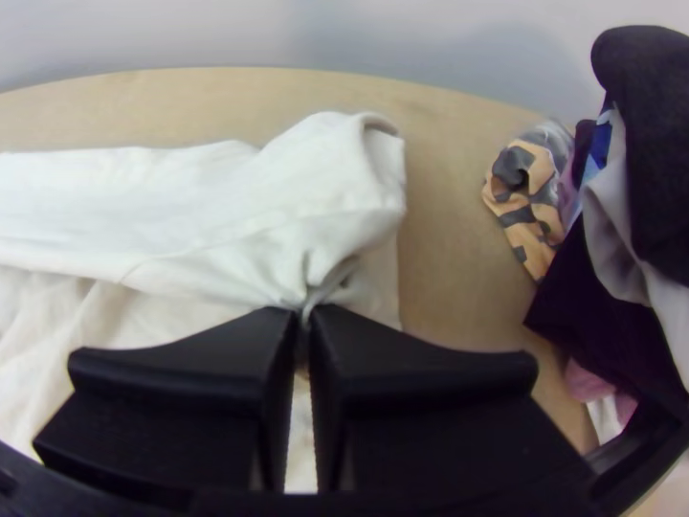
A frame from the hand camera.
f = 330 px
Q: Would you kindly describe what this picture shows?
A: A black two-fingered gripper is pinching a piece of white fabric over a light wooden surface, with a pile of mixed dark, white and patterned fabrics on the right.
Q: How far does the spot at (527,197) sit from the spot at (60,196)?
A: 0.347 metres.
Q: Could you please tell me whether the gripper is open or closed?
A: Closed, pinching white fabric
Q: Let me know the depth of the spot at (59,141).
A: 0.209 metres.
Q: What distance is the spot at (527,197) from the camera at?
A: 0.205 metres.
